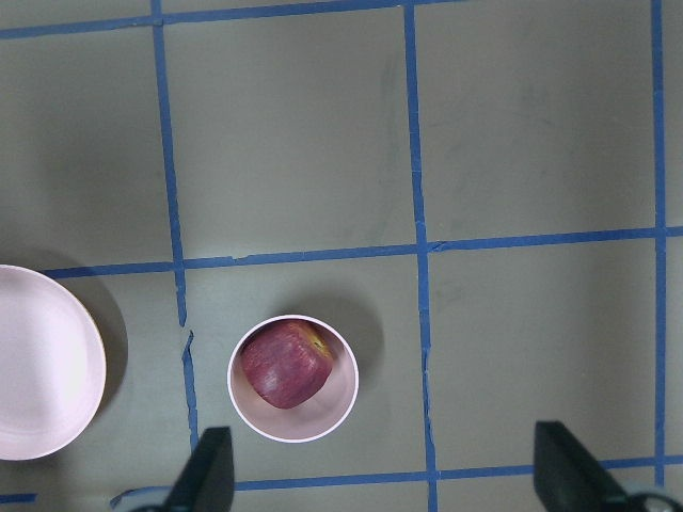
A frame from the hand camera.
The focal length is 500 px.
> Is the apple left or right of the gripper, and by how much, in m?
0.066 m to the left
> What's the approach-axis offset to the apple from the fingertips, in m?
0.297 m
